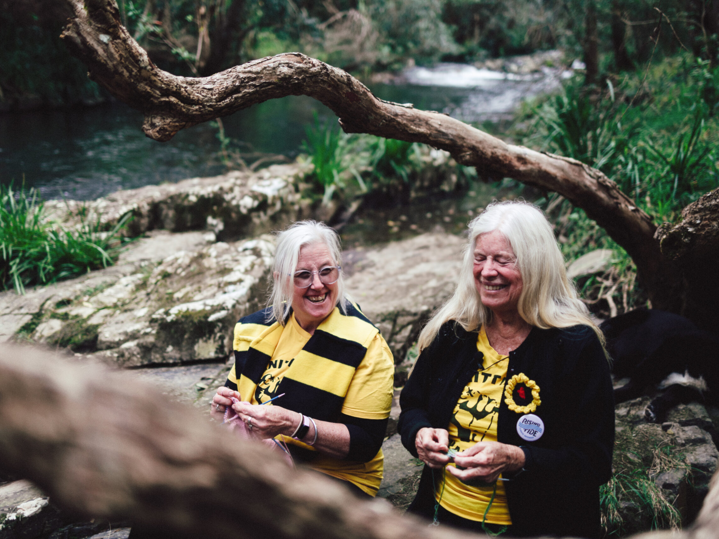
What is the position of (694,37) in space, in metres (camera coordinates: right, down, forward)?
(3.87, -2.69, 5.63)

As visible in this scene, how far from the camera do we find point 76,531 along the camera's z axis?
185cm

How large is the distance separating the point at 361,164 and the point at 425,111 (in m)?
4.38

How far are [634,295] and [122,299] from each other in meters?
3.54

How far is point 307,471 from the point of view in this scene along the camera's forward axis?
60 cm

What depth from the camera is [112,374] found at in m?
0.52

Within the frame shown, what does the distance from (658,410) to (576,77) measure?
21.6 feet

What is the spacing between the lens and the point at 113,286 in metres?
3.46

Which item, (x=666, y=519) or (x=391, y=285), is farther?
(x=391, y=285)

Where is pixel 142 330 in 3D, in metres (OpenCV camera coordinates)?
(-1.34, 0.37, 2.93)

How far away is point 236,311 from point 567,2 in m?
6.40

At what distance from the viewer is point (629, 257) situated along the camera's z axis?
3.41 m

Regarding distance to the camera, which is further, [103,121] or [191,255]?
[103,121]

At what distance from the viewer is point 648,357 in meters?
2.49

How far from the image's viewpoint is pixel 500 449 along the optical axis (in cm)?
143

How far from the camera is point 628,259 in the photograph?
340 centimetres

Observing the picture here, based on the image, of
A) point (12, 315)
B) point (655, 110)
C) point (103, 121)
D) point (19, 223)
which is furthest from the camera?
point (103, 121)

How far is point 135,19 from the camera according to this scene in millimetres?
6405

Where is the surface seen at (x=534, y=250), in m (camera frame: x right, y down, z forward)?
(0.59, -0.06, 1.64)

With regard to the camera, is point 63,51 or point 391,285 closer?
point 391,285

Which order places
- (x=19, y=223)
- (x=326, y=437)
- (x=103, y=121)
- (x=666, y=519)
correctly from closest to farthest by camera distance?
(x=326, y=437)
(x=666, y=519)
(x=19, y=223)
(x=103, y=121)

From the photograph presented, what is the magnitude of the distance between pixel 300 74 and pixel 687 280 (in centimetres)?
218

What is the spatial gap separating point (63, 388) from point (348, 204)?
5.80 metres
